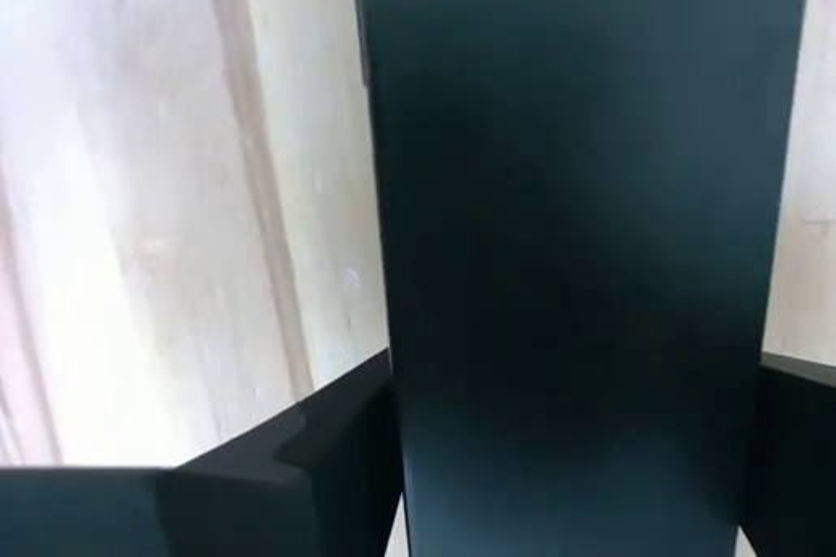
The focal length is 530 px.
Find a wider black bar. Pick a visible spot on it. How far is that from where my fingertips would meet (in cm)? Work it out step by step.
Where the fingertips would meet: pixel (546, 357), depth ≈ 10.9 cm
Wider black bar: pixel (581, 91), depth ≈ 6.1 cm
Forward = object depth - fingertip depth = 6.1 - 10.9 = -4.8 cm
Right of the fingertips ≈ -0.1 cm
Down from the fingertips ≈ -3.9 cm
Straight-line distance = sqrt(forward^2 + right^2 + down^2) = sqrt((-4.8)^2 + (-0.1)^2 + (-3.9)^2) = 6.2 cm
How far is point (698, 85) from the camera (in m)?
0.060
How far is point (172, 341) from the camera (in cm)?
13.0
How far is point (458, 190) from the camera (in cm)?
6.4
